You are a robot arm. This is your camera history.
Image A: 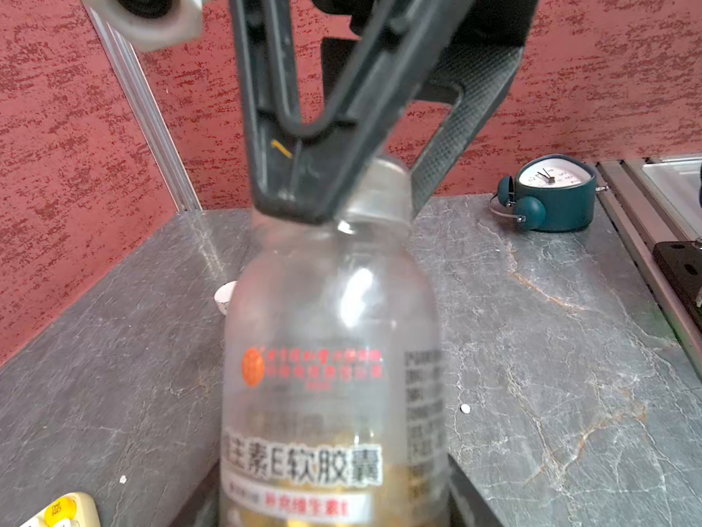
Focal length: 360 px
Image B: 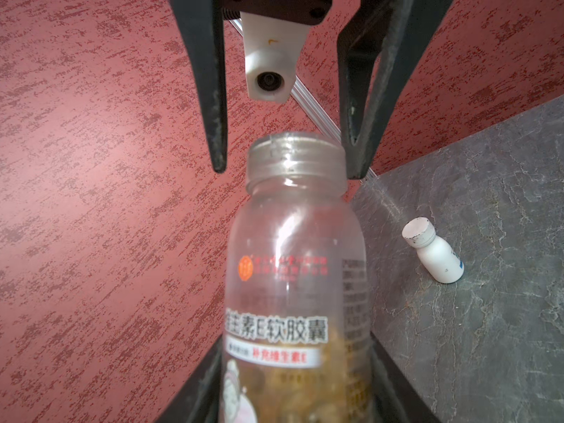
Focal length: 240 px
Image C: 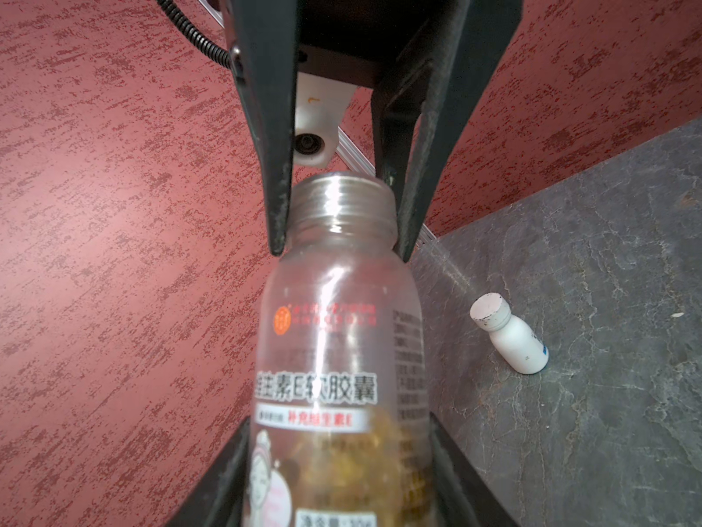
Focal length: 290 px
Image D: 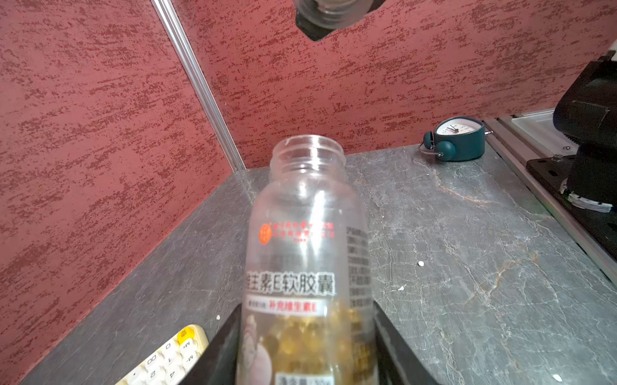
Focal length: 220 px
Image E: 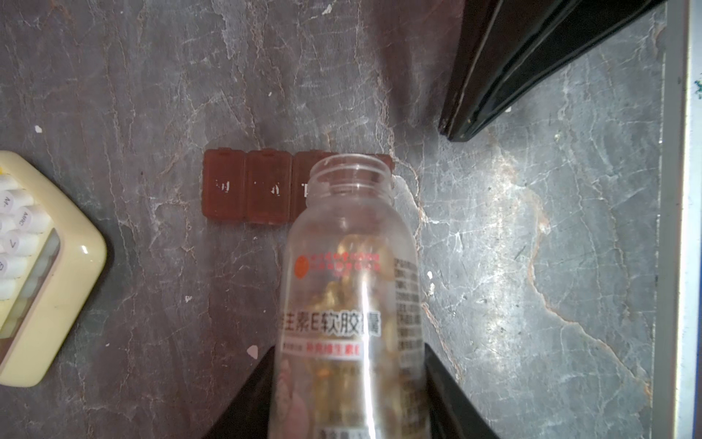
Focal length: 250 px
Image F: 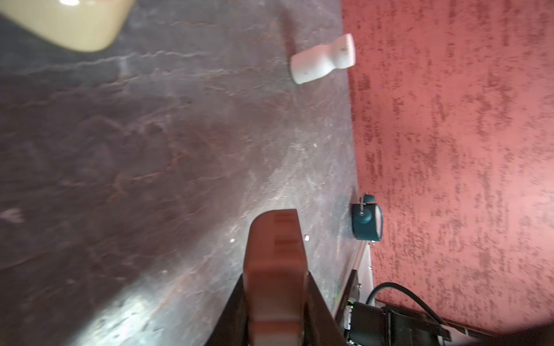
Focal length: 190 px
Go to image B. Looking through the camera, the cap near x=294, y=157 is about 0.079 metres away.
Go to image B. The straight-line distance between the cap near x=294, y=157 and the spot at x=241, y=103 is 0.595 metres.
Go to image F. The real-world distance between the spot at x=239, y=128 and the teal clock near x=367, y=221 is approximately 0.393 metres.
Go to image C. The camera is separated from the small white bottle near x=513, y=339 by 0.271 metres.
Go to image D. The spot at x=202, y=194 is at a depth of 0.666 metres.
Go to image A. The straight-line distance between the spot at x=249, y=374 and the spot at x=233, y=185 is 0.718 metres.
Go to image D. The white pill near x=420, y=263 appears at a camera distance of 0.281 metres.
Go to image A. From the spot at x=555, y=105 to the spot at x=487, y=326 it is 0.355 metres.
